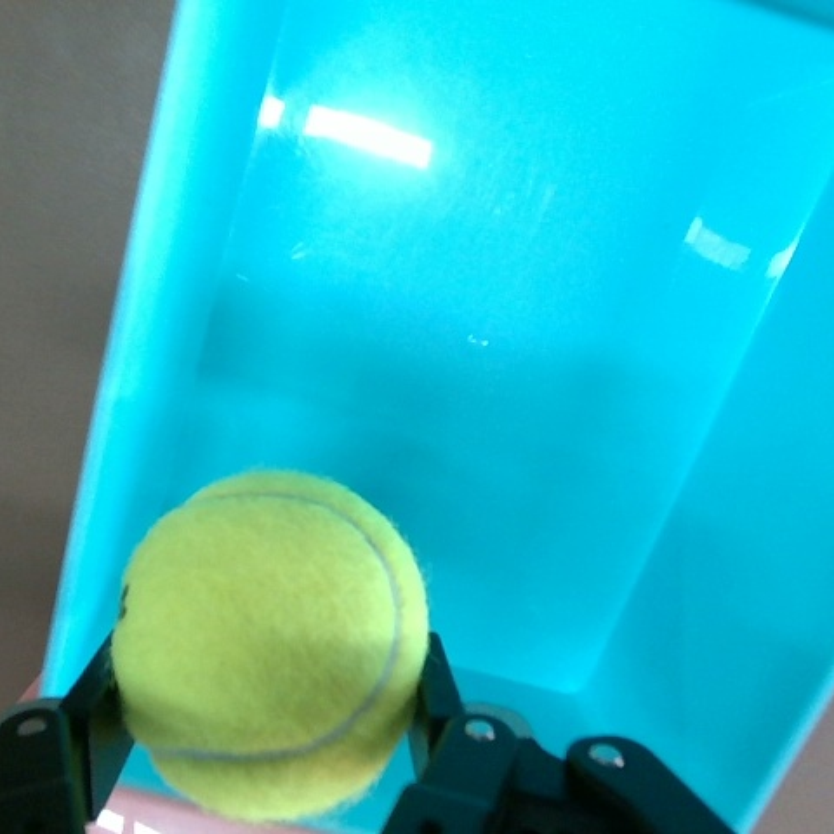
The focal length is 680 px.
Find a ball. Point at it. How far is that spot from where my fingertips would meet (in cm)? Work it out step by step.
Where the fingertips would meet: pixel (279, 664), depth: about 16.4 cm
Ball: pixel (271, 645), depth: about 12.6 cm
Ahead = object depth - fingertip depth = 12.6 - 16.4 = -3.8 cm
Right of the fingertips: about 0.1 cm
Down from the fingertips: about -1.8 cm
Distance = sqrt(ahead^2 + right^2 + down^2) = sqrt((-3.8)^2 + 0.1^2 + (-1.8)^2) = 4.2 cm
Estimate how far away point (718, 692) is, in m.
0.24
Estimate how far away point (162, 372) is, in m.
0.22
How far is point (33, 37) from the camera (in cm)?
24.4
